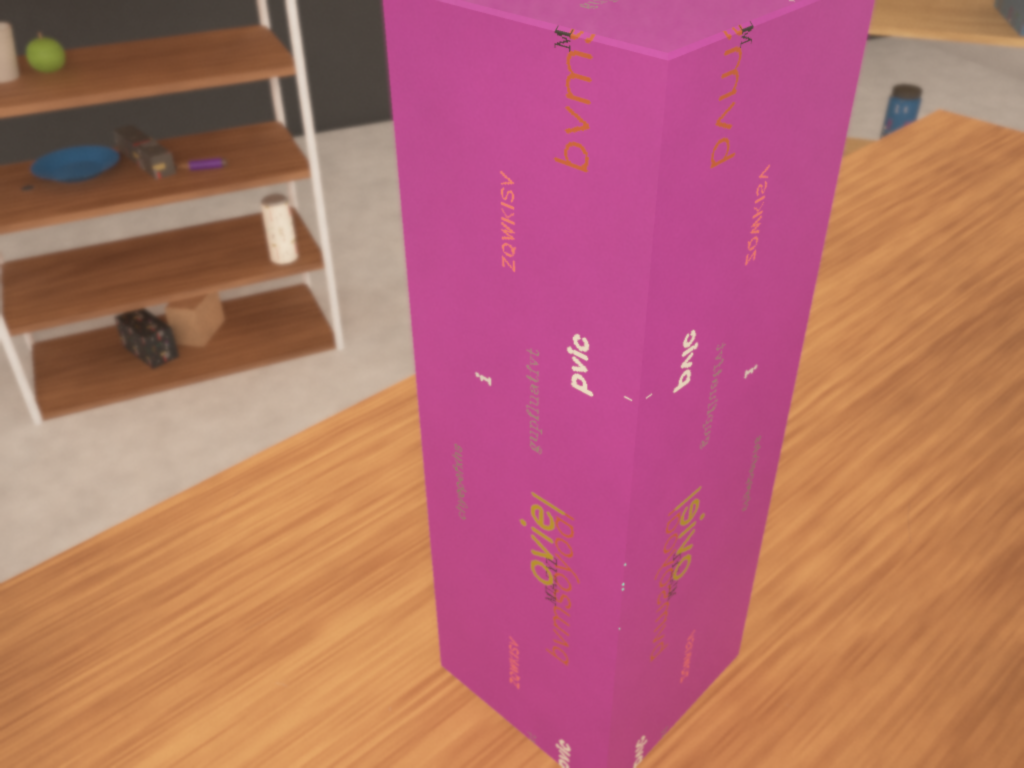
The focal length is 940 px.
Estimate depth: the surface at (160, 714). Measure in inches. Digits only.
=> 11.3
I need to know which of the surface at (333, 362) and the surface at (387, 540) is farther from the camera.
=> surface at (333, 362)
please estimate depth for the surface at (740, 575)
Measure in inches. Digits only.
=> 10.6
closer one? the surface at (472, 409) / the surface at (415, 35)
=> surface at (415, 35)
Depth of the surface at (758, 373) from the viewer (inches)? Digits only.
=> 8.6
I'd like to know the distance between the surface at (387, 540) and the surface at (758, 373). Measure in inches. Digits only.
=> 6.9
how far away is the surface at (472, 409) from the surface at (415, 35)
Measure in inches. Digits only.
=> 3.3
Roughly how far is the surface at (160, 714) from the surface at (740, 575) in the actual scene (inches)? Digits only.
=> 7.1
